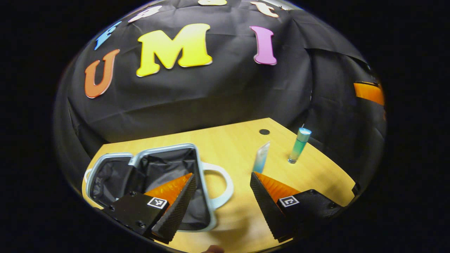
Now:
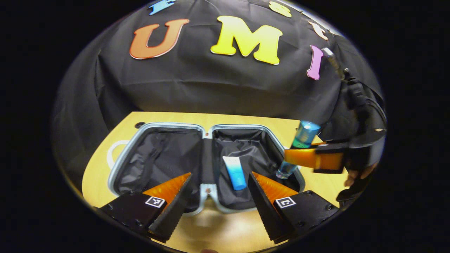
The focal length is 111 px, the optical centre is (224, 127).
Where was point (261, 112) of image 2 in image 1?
[212, 122]
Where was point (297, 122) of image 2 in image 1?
[264, 121]
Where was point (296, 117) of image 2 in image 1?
[263, 115]
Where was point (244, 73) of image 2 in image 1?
[174, 87]
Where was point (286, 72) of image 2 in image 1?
[225, 68]
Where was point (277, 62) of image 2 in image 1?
[209, 61]
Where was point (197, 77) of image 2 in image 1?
[135, 104]
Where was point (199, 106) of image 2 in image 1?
[147, 131]
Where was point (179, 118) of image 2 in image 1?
[132, 145]
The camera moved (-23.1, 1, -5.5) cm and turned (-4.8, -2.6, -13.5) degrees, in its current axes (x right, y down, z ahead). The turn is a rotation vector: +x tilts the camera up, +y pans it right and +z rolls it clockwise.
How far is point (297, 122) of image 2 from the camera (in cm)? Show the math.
Same point in image 1: (264, 121)
Lens distortion: too large to triangulate
Estimated depth ≈ 64.7 cm
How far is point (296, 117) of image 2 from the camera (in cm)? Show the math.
Same point in image 1: (263, 115)
Lens distortion: too large to triangulate
Estimated depth ≈ 65.9 cm
